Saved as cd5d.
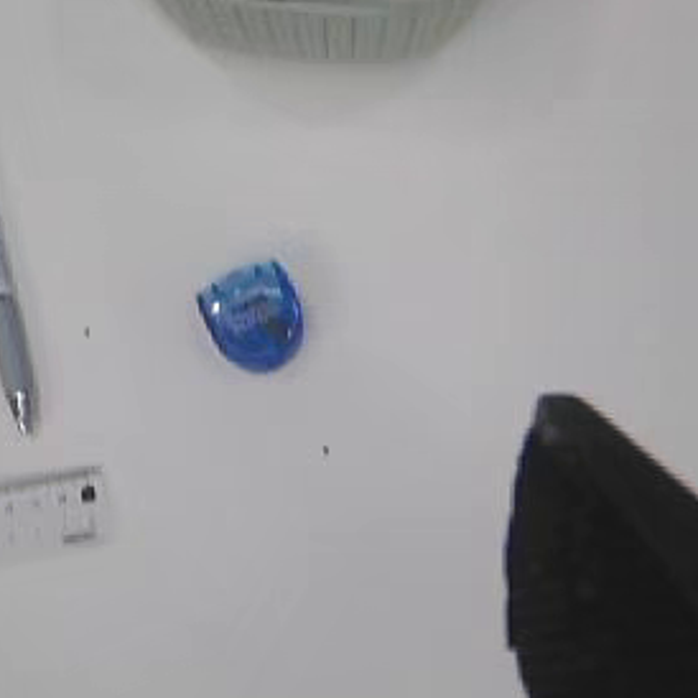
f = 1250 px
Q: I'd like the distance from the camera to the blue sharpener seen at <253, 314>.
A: about 0.472 meters
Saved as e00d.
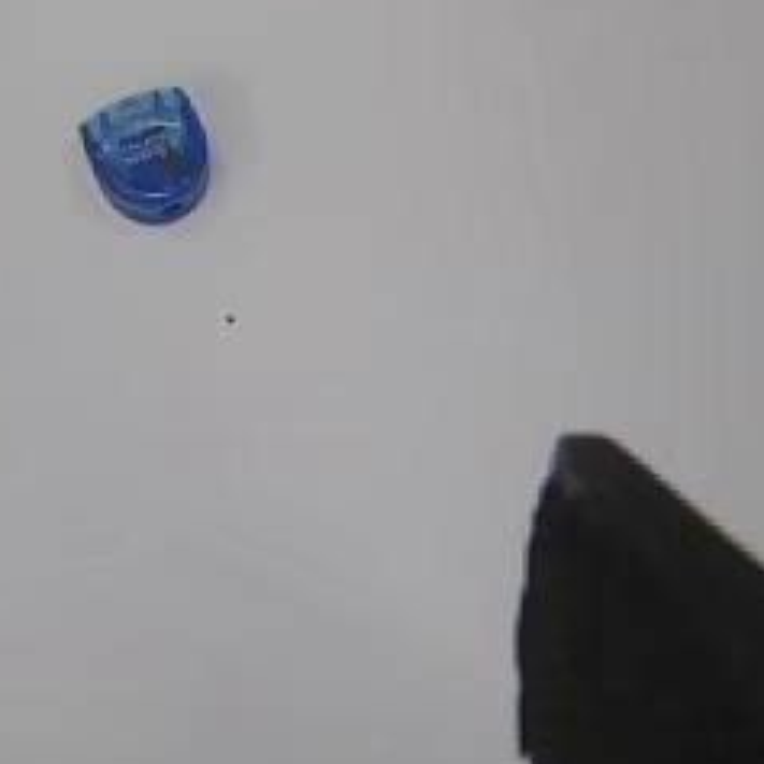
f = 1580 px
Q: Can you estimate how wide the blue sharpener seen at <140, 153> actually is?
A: about 0.037 meters
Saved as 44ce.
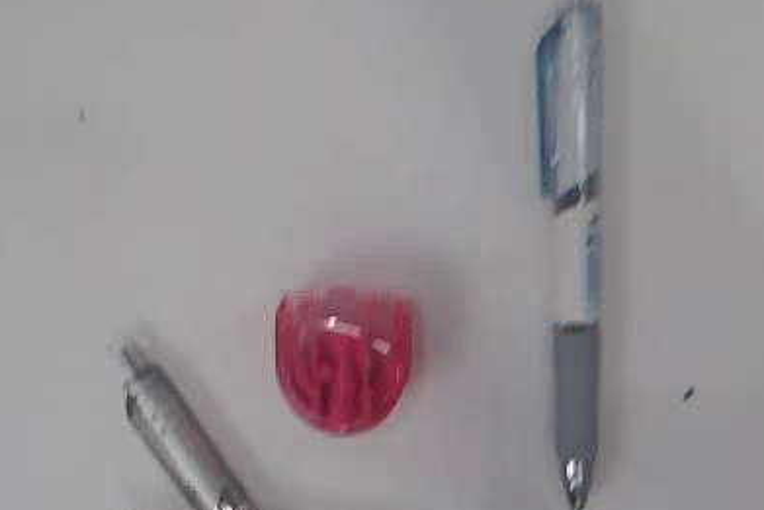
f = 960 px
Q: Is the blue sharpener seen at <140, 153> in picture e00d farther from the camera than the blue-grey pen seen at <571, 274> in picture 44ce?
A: yep
